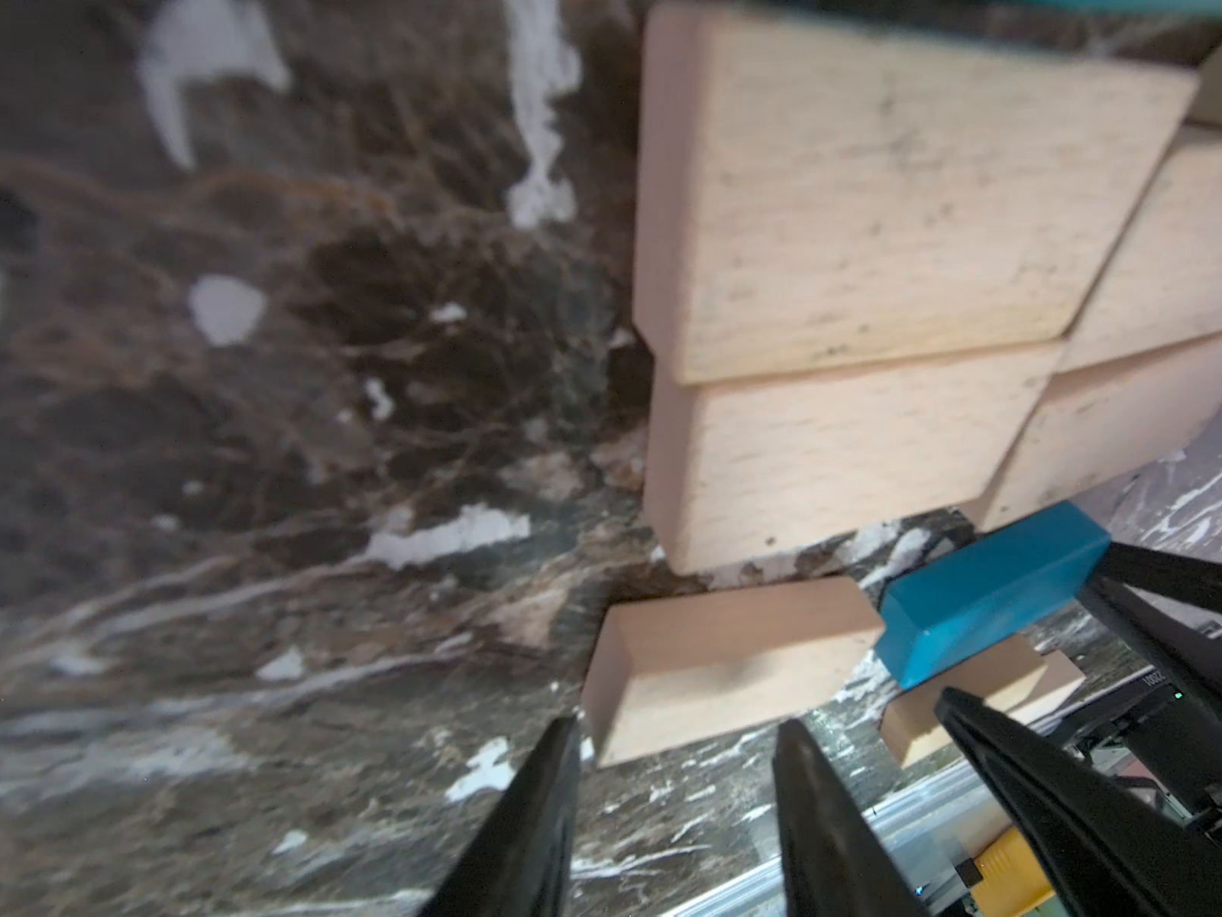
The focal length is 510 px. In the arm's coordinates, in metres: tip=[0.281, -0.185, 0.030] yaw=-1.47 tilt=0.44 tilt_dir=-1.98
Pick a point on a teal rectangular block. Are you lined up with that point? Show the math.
Teal rectangular block: at (987, 590)
Going straight down, the gripper lands at: (669, 726)
Error right in the picture ≈ 0.084 m
Error up in the picture ≈ -0.003 m
Picture right, in the arm's axes = (cos(yaw), sin(yaw)) = (cos(-1.47), sin(-1.47)) = (0.101, -0.995)
Picture up, in the arm's axes = (-sin(yaw), cos(yaw)) = (0.995, 0.101)
Move = error right × picture right + error up × picture up = 0.084 × (0.101, -0.995) + (-0.003) × (0.995, 0.101) = (0.005, -0.084) m
Goal = tip + move = (0.281, -0.185) + (0.005, -0.084) = (0.286, -0.269) m
Length of the move = √(0.005² + (-0.084)²) = 0.084 m
Lined up (within 0.02 m)? 0.084 ≥ 0.02, so no
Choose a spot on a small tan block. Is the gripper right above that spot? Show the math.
Small tan block: at (712, 663)
Going straight down, the gripper lands at: (669, 726)
Error right in the picture ≈ 0.008 m
Error up in the picture ≈ 0.016 m
Picture right, in the arm's axes = (cos(yaw), sin(yaw)) = (cos(-1.47), sin(-1.47)) = (0.101, -0.995)
Picture up, in the arm's axes = (-sin(yaw), cos(yaw)) = (0.995, 0.101)
Move = error right × picture right + error up × picture up = 0.008 × (0.101, -0.995) + 0.016 × (0.995, 0.101) = (0.017, -0.006) m
Goal = tip + move = (0.281, -0.185) + (0.017, -0.006) = (0.298, -0.191) m
Length of the move = √(0.017² + (-0.006)²) = 0.018 m
Lined up (within 0.02 m)? 0.018 < 0.02, so yes
